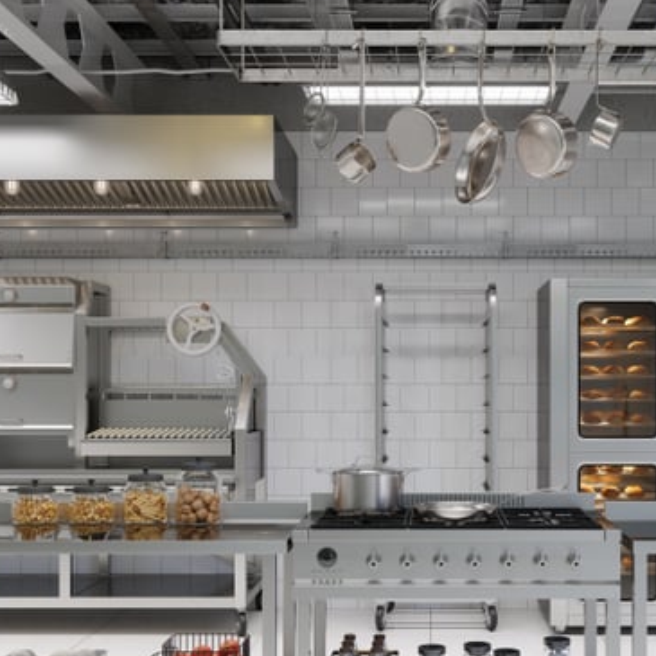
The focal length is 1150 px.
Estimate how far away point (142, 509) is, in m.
3.896
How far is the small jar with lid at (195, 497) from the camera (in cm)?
389.8
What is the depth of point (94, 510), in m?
3.929
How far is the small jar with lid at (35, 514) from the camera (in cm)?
387.7
